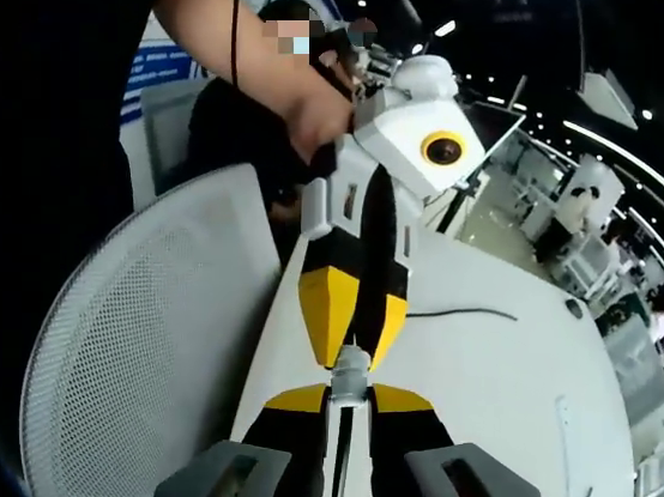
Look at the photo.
| pixel (309, 382) z distance from camera | 0.258 m |
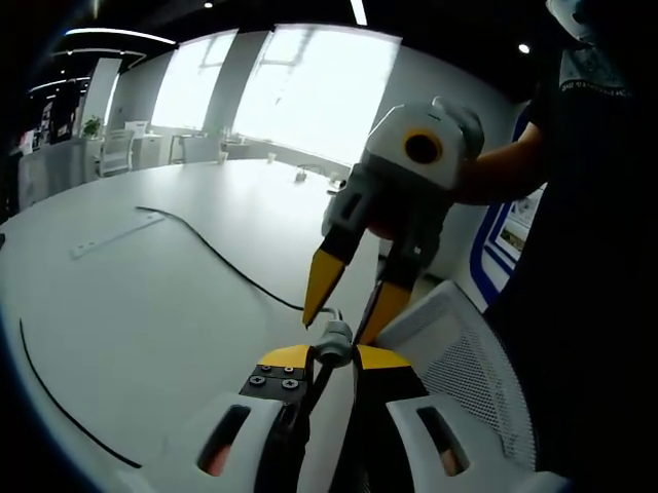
| pixel (311, 136) z distance from camera | 2.334 m |
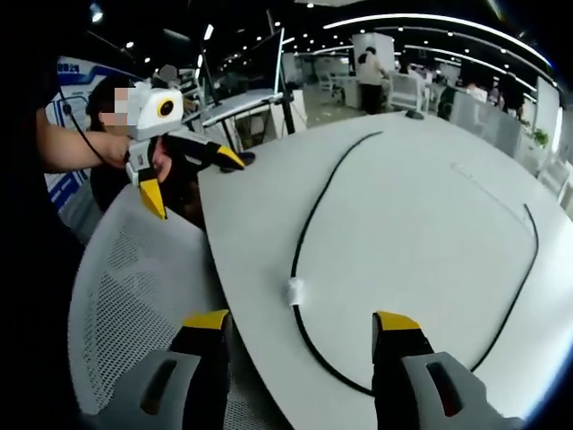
| pixel (212, 159) z distance from camera | 0.238 m |
